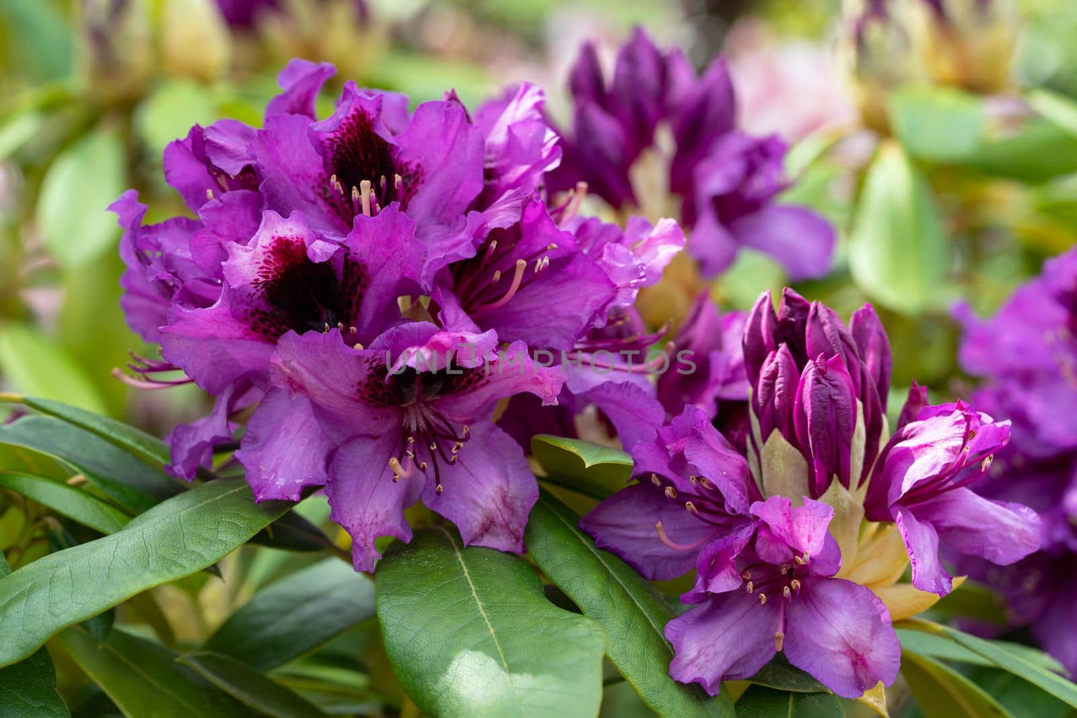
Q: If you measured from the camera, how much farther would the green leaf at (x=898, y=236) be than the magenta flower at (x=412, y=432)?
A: 219 mm.
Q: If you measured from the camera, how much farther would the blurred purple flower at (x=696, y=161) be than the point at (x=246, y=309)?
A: 166 mm.
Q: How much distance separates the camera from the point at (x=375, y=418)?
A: 360 mm.
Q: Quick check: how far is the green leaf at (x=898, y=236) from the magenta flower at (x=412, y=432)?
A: 277 mm.
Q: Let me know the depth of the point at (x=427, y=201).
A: 370 mm.
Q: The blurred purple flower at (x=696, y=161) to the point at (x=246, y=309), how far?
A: 208 mm.
